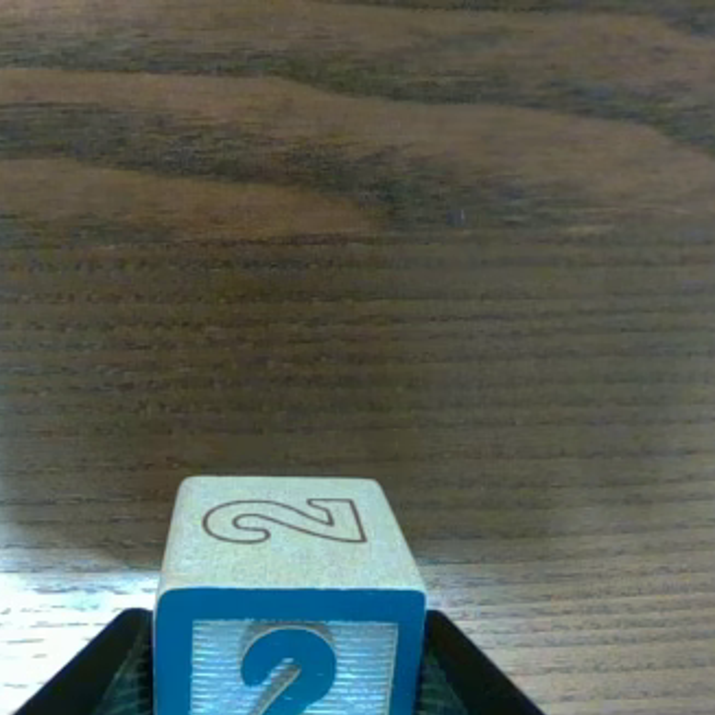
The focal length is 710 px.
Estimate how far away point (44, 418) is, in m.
0.102
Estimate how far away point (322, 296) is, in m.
0.099
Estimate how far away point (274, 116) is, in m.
0.093
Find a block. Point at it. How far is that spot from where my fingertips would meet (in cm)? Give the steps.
Where the fingertips would meet: pixel (269, 646), depth ~ 9.5 cm
Block: pixel (294, 598), depth ~ 7.6 cm
Ahead = object depth - fingertip depth = 7.6 - 9.5 = -1.9 cm
Right of the fingertips ~ 0.3 cm
Down from the fingertips ~ -1.2 cm
Straight-line distance = sqrt(ahead**2 + right**2 + down**2) = sqrt((-1.9)**2 + 0.3**2 + (-1.2)**2) = 2.3 cm
